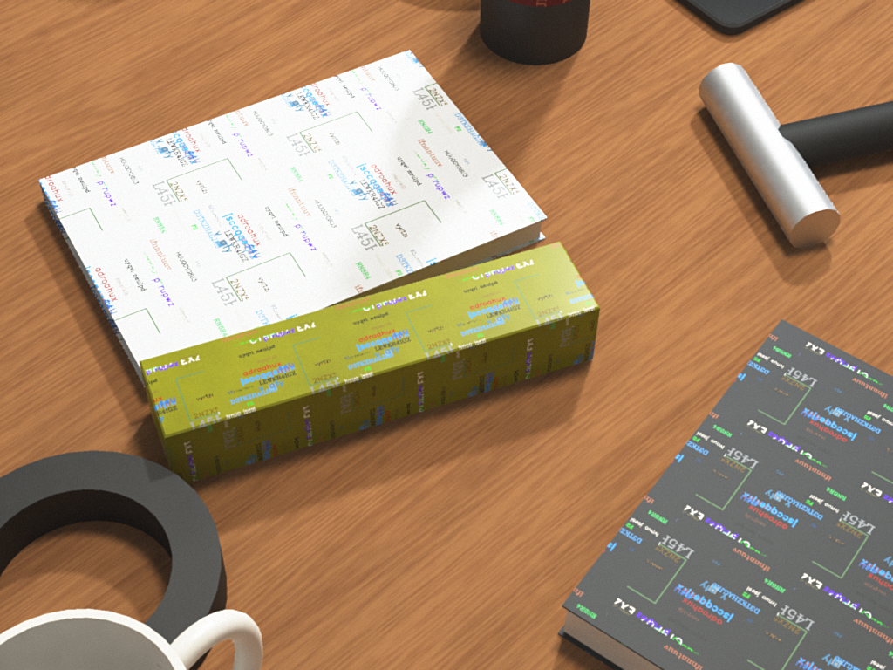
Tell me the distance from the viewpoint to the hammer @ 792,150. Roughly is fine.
746mm
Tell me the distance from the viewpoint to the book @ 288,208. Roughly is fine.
730mm
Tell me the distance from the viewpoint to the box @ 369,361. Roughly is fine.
642mm
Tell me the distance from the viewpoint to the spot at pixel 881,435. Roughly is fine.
639mm
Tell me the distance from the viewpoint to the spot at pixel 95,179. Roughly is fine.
741mm
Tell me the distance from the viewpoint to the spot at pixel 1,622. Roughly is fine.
603mm
